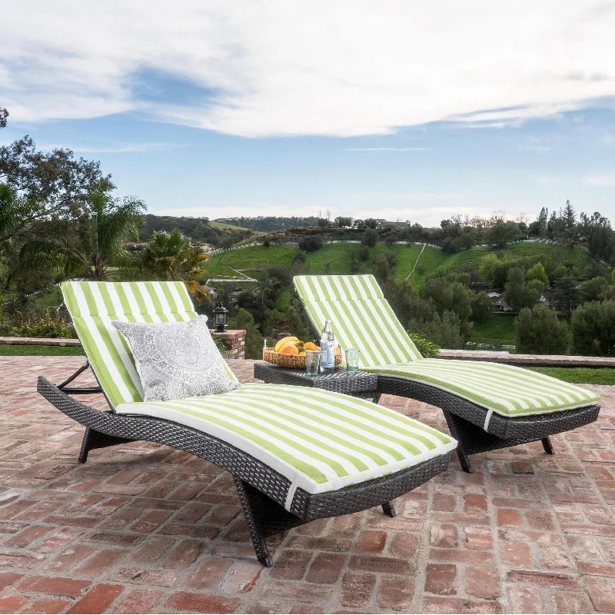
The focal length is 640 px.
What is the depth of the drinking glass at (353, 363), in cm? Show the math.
Edge pixels: (352, 348), (352, 375)
Real size ~ 18.2 cm
Size in the image = 375 - 348 = 27 px
Distance = focal length * real size / size in the image = 640 * 18.2 / 27 = 431.4 cm
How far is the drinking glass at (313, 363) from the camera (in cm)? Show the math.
Edge pixels: (312, 350), (312, 376)
Real size ~ 17.3 cm
Size in the image = 376 - 350 = 26 px
Distance = focal length * real size / size in the image = 640 * 17.3 / 26 = 425.8 cm
